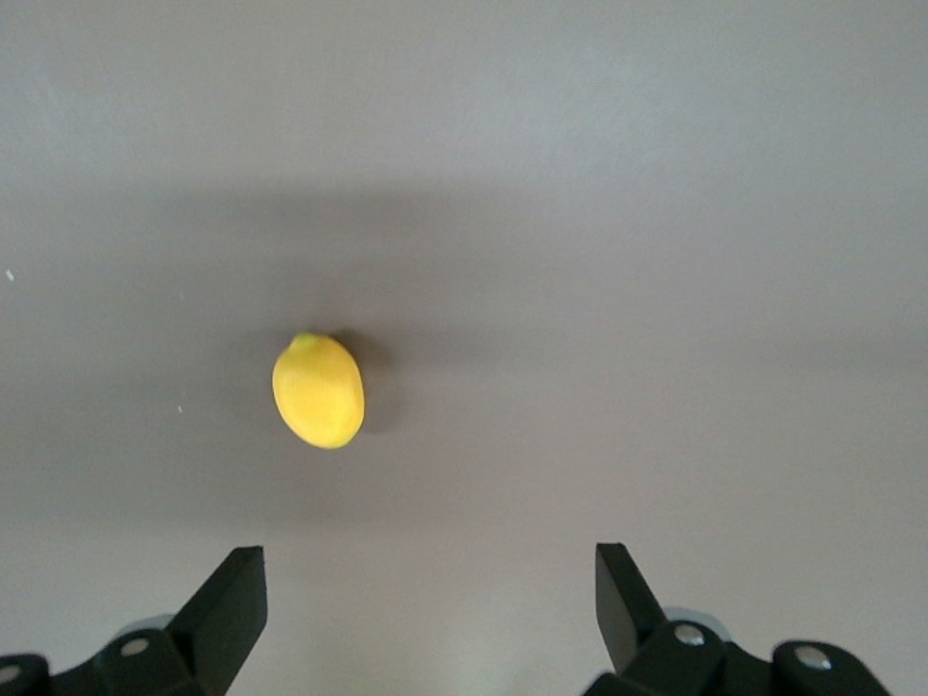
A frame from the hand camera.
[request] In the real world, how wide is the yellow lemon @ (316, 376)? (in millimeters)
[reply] 64
